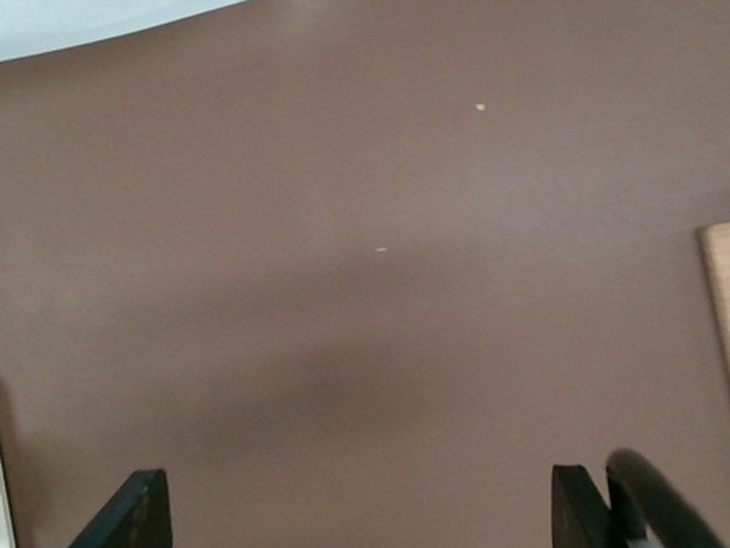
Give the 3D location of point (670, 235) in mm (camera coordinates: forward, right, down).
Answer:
(452, 220, -28)

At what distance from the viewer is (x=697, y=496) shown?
1.502 ft

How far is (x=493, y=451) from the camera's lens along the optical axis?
0.474 meters

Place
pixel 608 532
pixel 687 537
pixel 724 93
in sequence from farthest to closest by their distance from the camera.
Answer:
pixel 724 93 > pixel 608 532 > pixel 687 537

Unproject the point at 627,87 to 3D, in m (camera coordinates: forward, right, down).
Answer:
(0.452, 0.190, -0.135)

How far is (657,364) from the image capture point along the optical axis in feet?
1.499

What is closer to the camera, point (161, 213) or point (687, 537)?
point (687, 537)

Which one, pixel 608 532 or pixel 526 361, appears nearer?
pixel 608 532

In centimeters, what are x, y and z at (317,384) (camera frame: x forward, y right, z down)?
(48.8, -3.5, 8.1)

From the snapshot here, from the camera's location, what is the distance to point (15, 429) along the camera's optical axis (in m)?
0.518

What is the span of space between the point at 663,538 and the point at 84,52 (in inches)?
20.69

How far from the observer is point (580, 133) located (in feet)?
1.501

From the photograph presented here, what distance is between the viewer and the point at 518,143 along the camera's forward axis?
1.520 ft

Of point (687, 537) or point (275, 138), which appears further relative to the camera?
point (275, 138)

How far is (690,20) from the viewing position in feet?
1.461

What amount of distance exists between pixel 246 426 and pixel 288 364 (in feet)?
0.185

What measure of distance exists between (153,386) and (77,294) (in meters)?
0.091

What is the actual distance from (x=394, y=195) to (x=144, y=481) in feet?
1.158

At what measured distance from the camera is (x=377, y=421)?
483 mm

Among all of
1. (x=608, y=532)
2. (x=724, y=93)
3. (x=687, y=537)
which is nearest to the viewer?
(x=687, y=537)

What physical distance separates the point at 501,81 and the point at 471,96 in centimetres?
2.5

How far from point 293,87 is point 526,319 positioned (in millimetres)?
243

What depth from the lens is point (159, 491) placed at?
15.0 centimetres
